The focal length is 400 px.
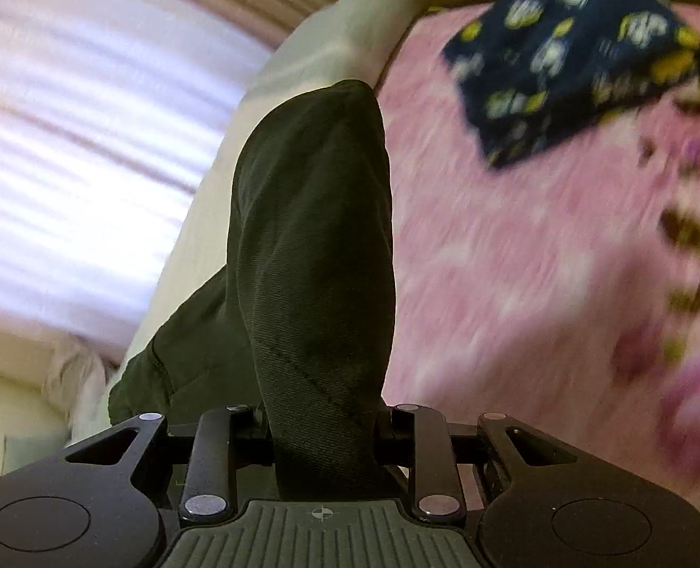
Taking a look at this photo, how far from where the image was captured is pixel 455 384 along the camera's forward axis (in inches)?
14.62

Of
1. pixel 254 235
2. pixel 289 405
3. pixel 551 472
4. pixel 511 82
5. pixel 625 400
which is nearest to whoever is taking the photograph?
pixel 551 472

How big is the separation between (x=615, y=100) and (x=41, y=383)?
2609 millimetres

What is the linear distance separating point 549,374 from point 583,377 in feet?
0.104

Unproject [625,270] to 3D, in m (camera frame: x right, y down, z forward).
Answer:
(0.227, -0.012, 0.270)

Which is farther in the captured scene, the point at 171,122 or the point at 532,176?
the point at 171,122

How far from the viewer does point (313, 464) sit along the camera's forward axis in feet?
0.293

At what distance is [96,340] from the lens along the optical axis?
6.002ft

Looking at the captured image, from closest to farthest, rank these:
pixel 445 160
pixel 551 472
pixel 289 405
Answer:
pixel 551 472 < pixel 289 405 < pixel 445 160

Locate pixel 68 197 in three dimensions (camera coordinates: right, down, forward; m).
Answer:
(-1.303, -0.420, 1.491)

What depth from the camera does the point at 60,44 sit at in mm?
1147

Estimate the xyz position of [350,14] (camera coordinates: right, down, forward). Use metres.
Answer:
(0.010, -0.540, 0.665)

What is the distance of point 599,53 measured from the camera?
0.952ft

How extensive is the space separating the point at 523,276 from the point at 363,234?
0.944 ft

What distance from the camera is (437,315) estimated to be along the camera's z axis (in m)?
0.422

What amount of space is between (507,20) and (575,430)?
18.26 inches

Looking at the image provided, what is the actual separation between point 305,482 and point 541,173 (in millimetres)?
384

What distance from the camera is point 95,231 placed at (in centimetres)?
162.5

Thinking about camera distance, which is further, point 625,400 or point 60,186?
point 60,186

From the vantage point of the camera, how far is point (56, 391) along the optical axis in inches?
64.48

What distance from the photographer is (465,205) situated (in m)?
0.442

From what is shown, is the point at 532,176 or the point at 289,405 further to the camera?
the point at 532,176
